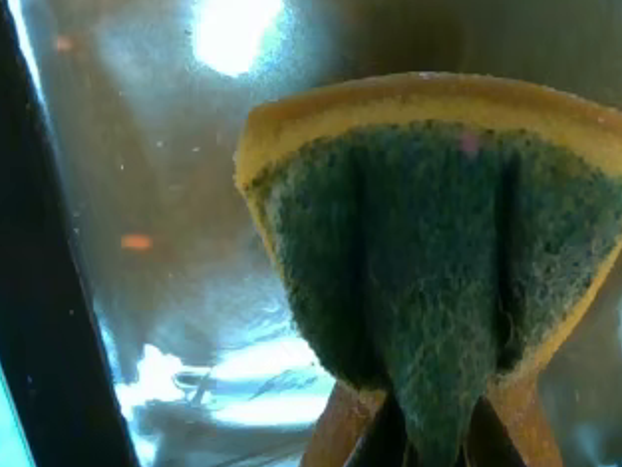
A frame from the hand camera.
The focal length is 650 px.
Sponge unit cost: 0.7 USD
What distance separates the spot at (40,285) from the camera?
0.188 m.
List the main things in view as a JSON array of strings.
["green and yellow sponge", "gripper fingers", "shiny metallic-looking surface", "small orange bits"]
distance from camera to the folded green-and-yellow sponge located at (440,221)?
0.085 m.
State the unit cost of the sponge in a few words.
0.7 USD
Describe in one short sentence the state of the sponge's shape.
The sponge is pinched and folded by the gripper.
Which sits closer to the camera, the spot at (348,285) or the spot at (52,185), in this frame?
The spot at (348,285).
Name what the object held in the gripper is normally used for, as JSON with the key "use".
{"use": "scrubbing and cleaning dishes or surfaces"}
